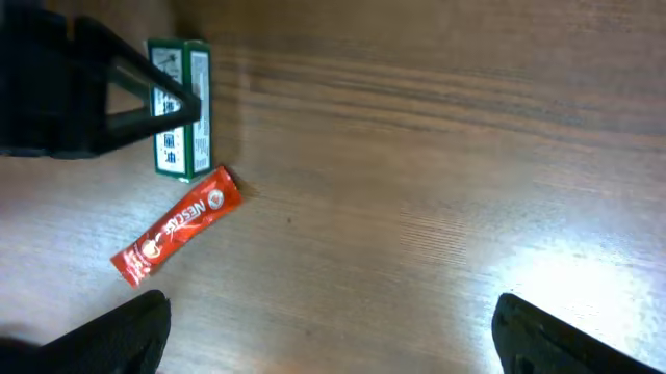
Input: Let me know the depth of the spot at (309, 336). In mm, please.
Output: About 292 mm
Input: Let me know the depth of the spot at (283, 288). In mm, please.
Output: About 284 mm
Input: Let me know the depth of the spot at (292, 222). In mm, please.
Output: About 263 mm
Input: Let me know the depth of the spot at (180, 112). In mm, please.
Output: About 217 mm
